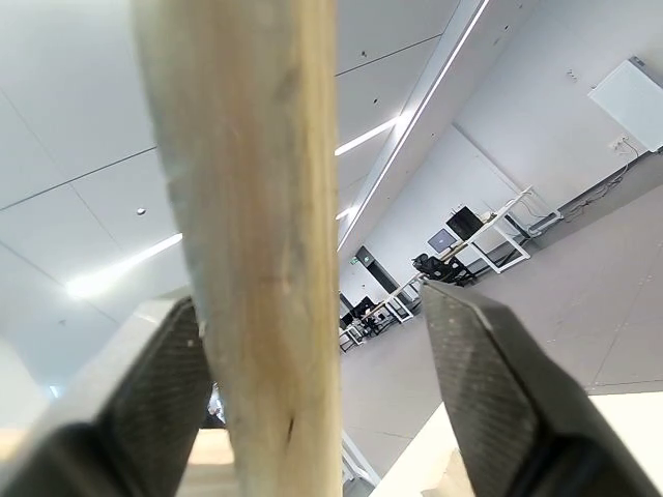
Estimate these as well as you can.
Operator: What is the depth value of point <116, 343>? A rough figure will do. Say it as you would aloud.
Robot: seven centimetres
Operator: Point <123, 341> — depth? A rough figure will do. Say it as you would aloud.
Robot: seven centimetres
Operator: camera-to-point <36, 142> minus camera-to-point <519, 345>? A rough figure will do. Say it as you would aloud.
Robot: one hundred fifty-two centimetres
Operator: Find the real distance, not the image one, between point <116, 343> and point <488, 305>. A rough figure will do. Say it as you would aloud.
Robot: eight centimetres
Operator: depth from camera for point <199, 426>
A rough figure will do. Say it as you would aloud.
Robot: eight centimetres
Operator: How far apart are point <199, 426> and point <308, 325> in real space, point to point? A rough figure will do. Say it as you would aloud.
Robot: five centimetres
